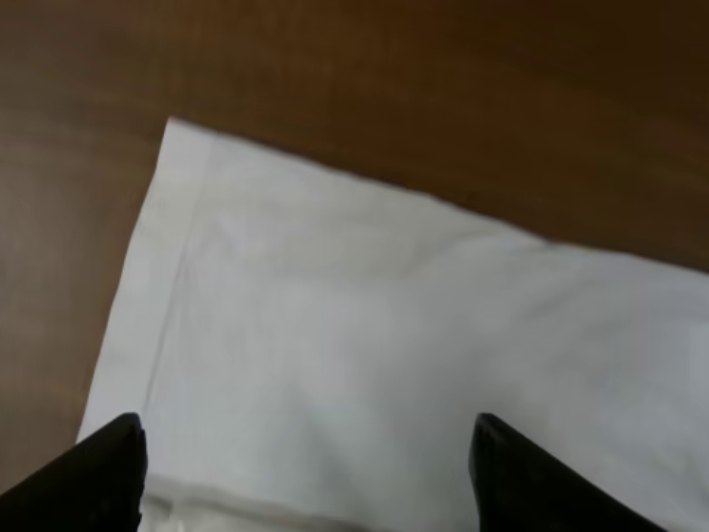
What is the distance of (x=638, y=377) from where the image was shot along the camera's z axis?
0.943 feet

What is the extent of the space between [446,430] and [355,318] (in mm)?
75

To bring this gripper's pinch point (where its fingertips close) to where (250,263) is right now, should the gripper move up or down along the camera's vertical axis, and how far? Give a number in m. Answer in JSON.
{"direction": "up", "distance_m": 0.035}

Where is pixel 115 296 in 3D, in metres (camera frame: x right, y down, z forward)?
(-0.111, 0.014, 0.213)

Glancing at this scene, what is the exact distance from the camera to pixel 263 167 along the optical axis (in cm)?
24.0

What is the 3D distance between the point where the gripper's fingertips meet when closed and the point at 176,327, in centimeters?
14.5

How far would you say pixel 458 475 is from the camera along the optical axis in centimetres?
24.9

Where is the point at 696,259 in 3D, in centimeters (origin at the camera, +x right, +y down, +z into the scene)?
(20.8, -0.4, 31.0)

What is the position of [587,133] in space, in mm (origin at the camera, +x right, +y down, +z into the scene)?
(138, -79, 298)

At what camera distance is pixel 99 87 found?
222 mm

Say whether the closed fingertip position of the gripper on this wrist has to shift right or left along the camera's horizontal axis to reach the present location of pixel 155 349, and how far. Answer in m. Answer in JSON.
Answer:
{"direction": "left", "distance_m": 0.083}

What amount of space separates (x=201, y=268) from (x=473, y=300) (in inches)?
5.63

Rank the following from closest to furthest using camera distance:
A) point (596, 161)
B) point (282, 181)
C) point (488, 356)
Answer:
1. point (282, 181)
2. point (488, 356)
3. point (596, 161)

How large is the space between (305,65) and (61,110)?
0.12 meters

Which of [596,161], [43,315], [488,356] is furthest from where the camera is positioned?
[596,161]

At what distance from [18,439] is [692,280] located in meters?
0.37

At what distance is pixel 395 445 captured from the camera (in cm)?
24.2

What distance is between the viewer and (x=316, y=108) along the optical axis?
0.25 metres

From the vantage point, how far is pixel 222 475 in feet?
0.71

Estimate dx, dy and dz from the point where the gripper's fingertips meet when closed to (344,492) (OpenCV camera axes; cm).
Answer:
(0.4, 7.6, 13.7)

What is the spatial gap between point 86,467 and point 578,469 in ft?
0.89

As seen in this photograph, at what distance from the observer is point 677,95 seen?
322mm

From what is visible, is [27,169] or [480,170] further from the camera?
[480,170]

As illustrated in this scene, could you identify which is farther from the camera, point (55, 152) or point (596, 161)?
point (596, 161)

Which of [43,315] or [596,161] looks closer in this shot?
[43,315]

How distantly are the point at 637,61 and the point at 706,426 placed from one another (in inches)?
8.86

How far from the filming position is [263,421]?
0.23 m
